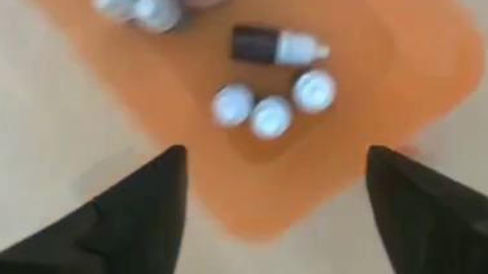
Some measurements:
In the gripper's forward direction, the gap from the tips to the orange tray at (424, 58) measures 121 mm.
Compared with the jaws, the orange tray at (424, 58) is off to the right.
